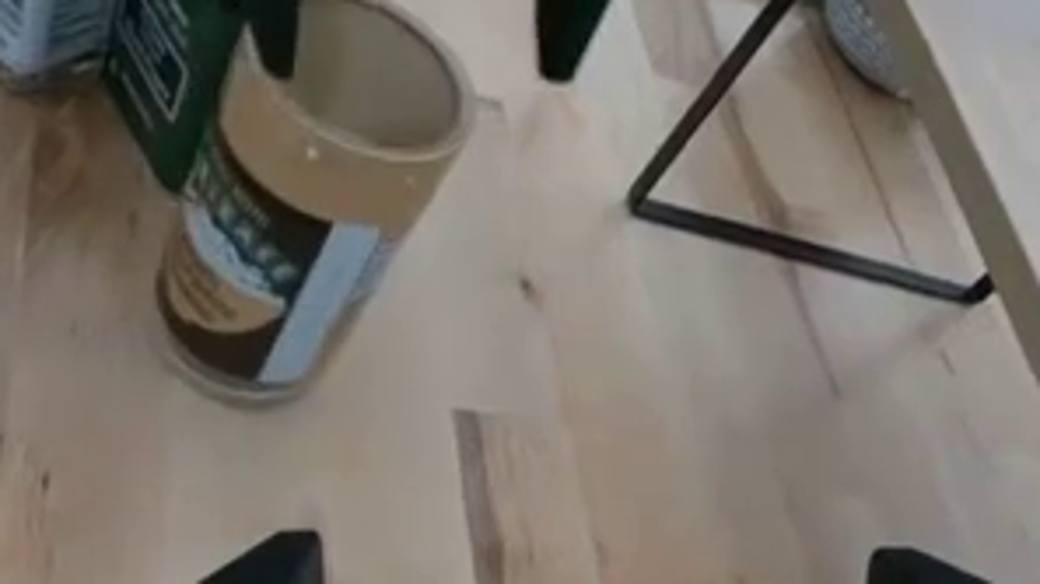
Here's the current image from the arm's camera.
1. How long is the tan cylinder near (330, 148), measured along its longest visible side? Roughly is fine. Tell me briefly.
Roughly 12 centimetres at its longest.
2. How wide is the tan cylinder near (330, 148) from the gripper's point of view? Roughly is fine. Tell me briefly.
Approximately 5 centimetres.
3. Say the depth of the tan cylinder near (330, 148). Roughly is fine. Tell me briefly.
Roughly 26 centimetres.
